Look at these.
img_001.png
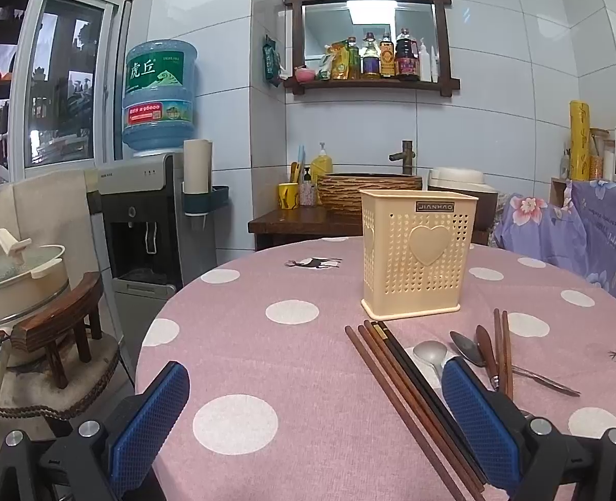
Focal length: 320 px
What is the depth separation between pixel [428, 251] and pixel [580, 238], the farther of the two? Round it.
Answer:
44 cm
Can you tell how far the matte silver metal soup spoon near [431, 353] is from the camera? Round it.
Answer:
30 cm
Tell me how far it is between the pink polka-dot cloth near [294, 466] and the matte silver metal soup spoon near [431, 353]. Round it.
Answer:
19 cm
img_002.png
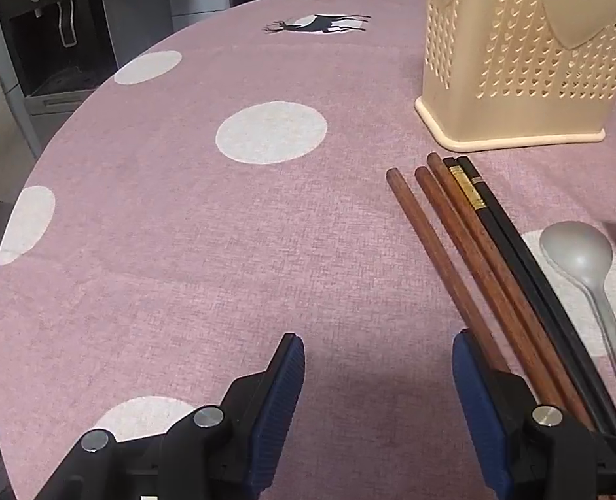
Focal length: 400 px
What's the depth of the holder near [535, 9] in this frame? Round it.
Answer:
14 cm
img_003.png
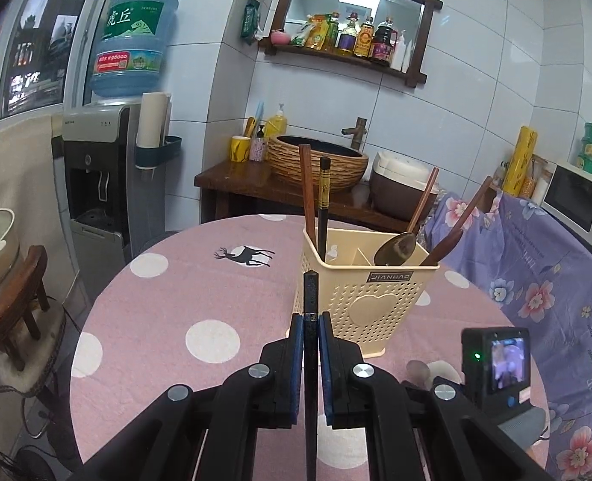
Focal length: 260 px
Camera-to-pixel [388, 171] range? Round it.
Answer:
76 cm
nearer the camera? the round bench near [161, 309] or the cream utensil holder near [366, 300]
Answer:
the cream utensil holder
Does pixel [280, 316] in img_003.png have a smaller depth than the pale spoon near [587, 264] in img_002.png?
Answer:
no
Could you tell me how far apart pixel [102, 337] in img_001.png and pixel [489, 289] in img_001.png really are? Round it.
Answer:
73 cm
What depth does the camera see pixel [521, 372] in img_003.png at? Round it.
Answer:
14 cm
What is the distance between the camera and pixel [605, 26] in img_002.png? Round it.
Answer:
15 cm
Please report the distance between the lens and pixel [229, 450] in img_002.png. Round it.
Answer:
7 cm
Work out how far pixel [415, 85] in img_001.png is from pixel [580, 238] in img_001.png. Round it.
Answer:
89 cm
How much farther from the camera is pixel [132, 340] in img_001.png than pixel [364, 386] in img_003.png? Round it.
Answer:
98 cm
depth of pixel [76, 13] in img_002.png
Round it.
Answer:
59 cm
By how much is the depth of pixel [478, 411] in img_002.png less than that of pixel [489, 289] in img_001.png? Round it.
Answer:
37 cm
